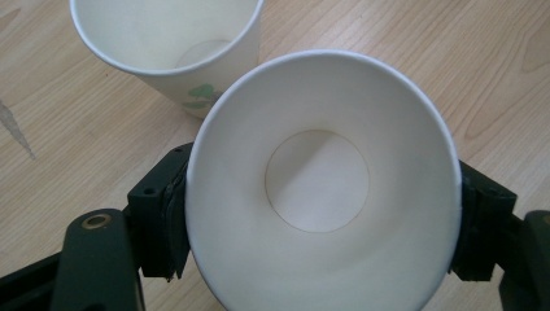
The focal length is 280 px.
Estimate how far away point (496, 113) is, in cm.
16.9
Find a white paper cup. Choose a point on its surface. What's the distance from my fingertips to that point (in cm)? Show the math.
Where the fingertips would meet: pixel (300, 160), depth ~ 11.2 cm
White paper cup: pixel (323, 197), depth ~ 13.1 cm
Ahead = object depth - fingertip depth = 13.1 - 11.2 = 1.9 cm
Right of the fingertips ~ 1.3 cm
Down from the fingertips ~ 1.8 cm
Straight-line distance = sqrt(ahead**2 + right**2 + down**2) = sqrt(1.9**2 + 1.3**2 + 1.8**2) = 2.9 cm
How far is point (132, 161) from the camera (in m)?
0.168
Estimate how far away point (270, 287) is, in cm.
8.3
